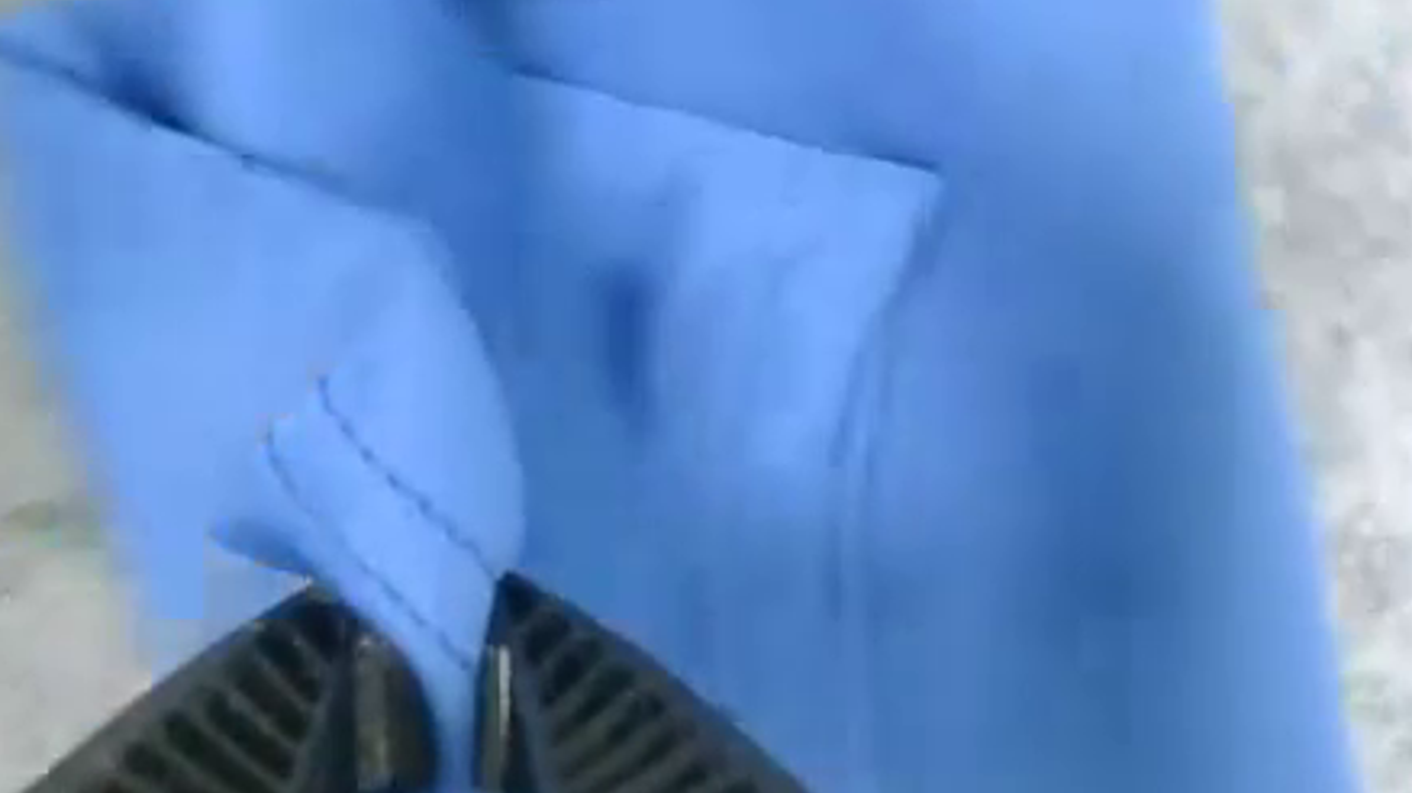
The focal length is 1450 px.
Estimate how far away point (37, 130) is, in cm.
14.5
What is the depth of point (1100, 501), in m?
0.160
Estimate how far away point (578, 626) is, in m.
0.123
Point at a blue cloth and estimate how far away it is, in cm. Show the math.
Location: (646, 166)
Edges: (112, 531), (1257, 305)
Size in pixels = √((1257 - 112)² + (531 - 305)²) = 1167 px
Actual size ≈ 12.7 cm
Distance = focal length × actual size / size in pixels = 1450 × 12.7 / 1167 = 15.8 cm
